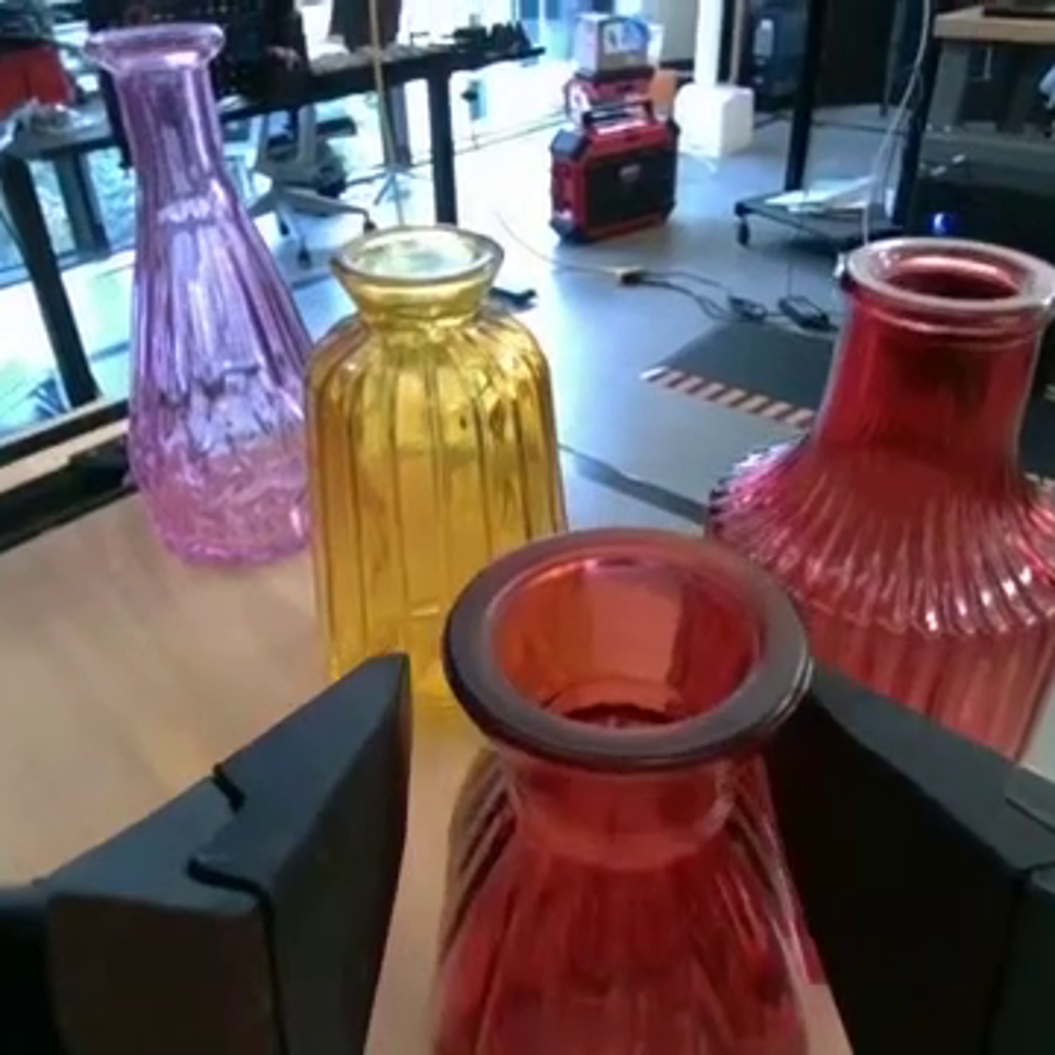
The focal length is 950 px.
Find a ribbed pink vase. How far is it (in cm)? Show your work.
Location: (218, 347)
Edges: (134, 300), (286, 285)
Size in the image = sqrt((286 - 134)^2 + (300 - 285)^2) = 153 px
True size ≈ 4.3 cm
Depth = focal length * true size / size in the image = 950 * 4.3 / 153 = 26.7 cm
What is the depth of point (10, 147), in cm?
202.3
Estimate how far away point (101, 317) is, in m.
3.21
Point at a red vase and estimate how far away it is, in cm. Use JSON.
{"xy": [628, 643], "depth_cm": 10.6}
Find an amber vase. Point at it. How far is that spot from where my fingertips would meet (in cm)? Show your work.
Where the fingertips would meet: pixel (592, 692), depth ≈ 10.9 cm
Amber vase: pixel (432, 382), depth ≈ 19.4 cm
Ahead = object depth - fingertip depth = 19.4 - 10.9 = 8.5 cm
Right of the fingertips ≈ -2.4 cm
Down from the fingertips ≈ -4.9 cm
Distance = sqrt(ahead^2 + right^2 + down^2) = sqrt(8.5^2 + (-2.4)^2 + (-4.9)^2) = 10.1 cm
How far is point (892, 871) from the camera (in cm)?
7.6
